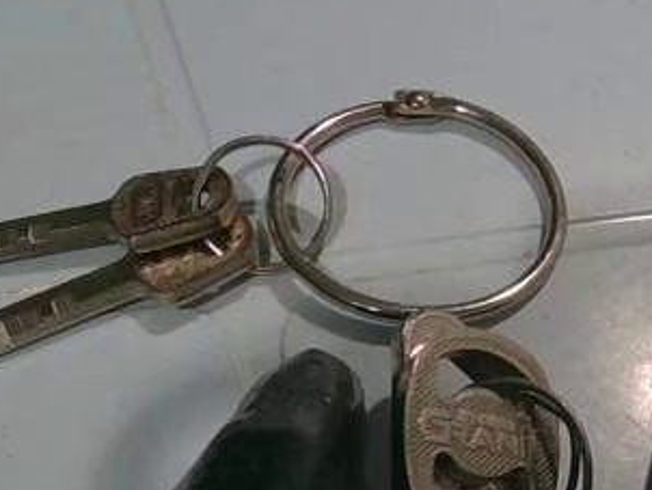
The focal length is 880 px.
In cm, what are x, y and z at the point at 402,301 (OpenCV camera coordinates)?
(1.0, 0.8, 11.8)

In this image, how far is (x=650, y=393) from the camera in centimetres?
10.8

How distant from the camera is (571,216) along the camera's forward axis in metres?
0.126

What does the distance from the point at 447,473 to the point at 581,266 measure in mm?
39

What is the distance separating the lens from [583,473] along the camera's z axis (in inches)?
3.96

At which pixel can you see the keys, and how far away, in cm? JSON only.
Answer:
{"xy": [411, 288], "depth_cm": 11.9}

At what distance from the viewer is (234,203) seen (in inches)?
4.79

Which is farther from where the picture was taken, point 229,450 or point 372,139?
point 372,139

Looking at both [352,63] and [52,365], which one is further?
[352,63]

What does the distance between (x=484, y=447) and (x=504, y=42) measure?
78 mm

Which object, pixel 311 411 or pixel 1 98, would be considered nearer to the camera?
pixel 311 411

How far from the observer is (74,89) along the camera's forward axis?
0.145 meters

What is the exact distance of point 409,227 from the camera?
0.125 meters

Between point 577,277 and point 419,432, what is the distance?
0.037m

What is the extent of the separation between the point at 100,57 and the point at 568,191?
0.251ft

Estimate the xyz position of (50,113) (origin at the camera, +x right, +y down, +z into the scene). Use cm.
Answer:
(-4.0, -1.9, 14.1)

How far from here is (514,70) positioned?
145mm

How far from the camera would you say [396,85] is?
14.3cm
